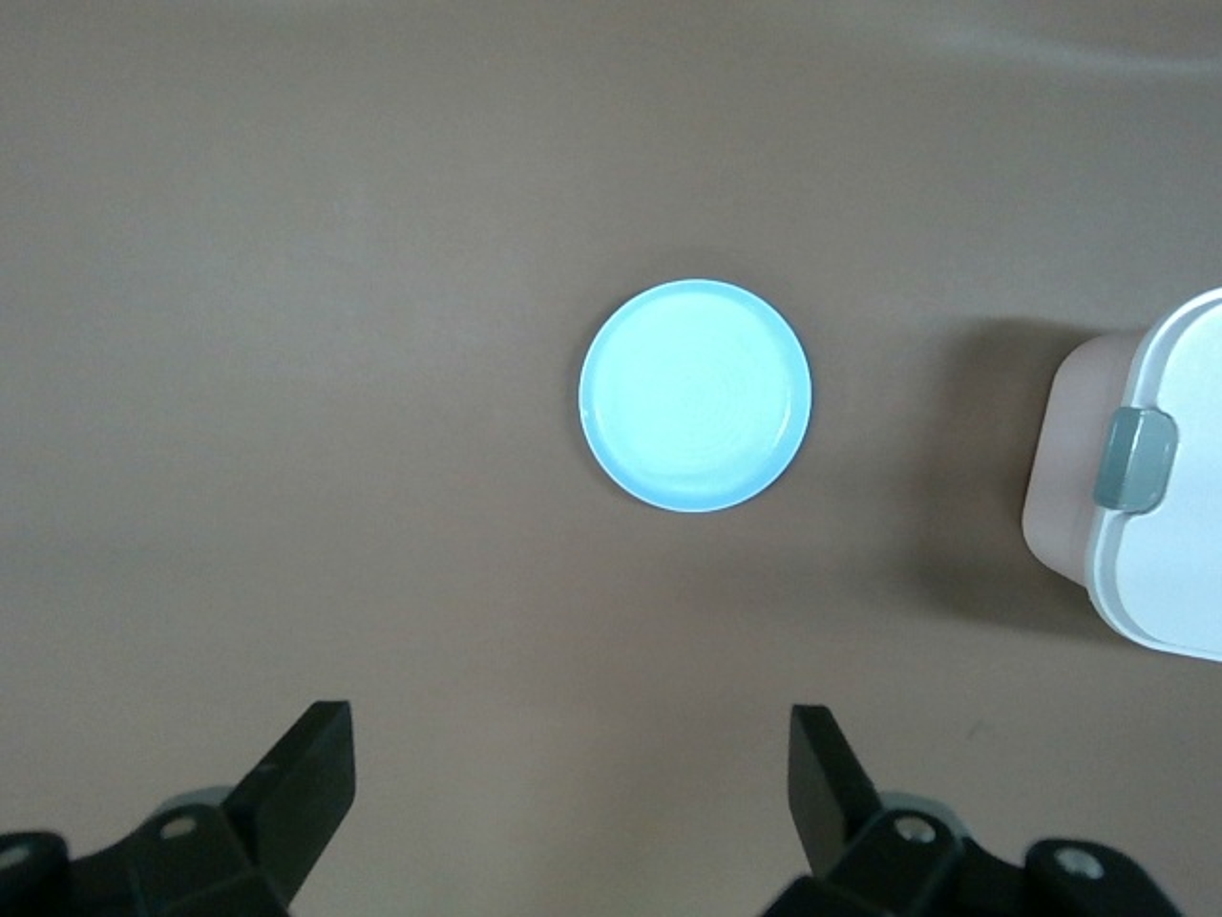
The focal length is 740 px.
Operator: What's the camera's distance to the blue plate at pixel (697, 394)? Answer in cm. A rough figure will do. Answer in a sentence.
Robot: In camera coordinates, the blue plate at pixel (697, 394) has a depth of 61 cm.
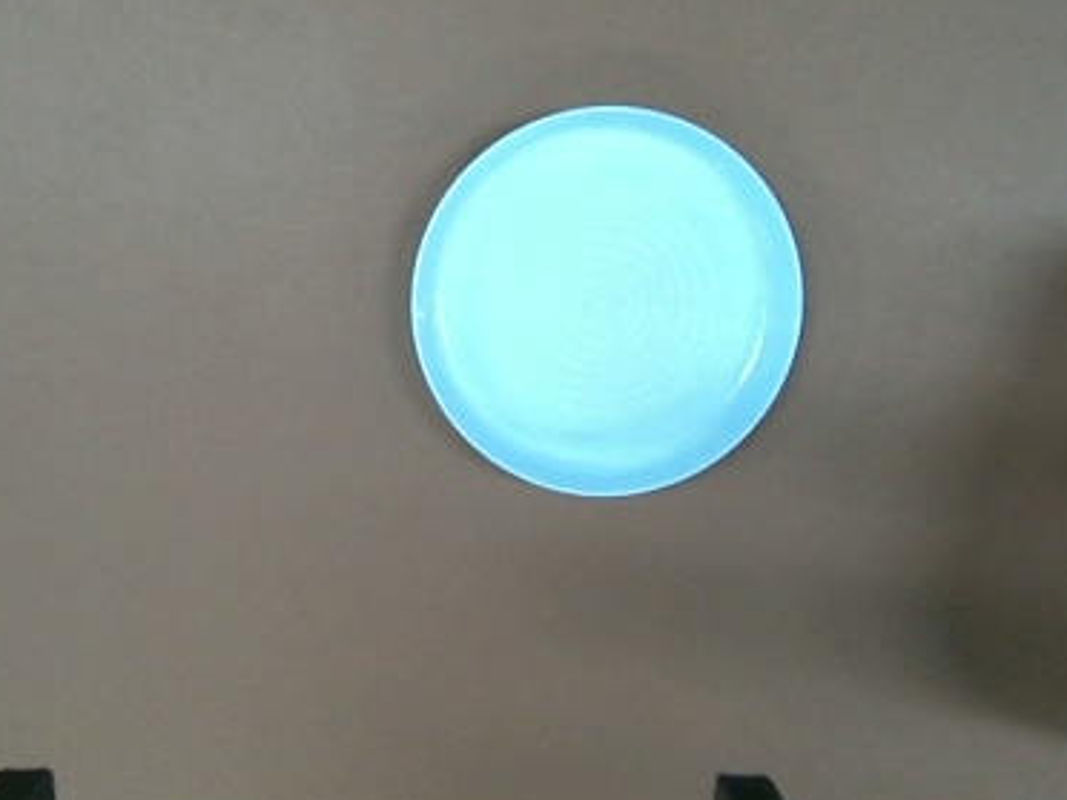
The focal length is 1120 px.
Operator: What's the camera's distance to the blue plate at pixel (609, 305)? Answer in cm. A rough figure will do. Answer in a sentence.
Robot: In camera coordinates, the blue plate at pixel (609, 305) has a depth of 54 cm.
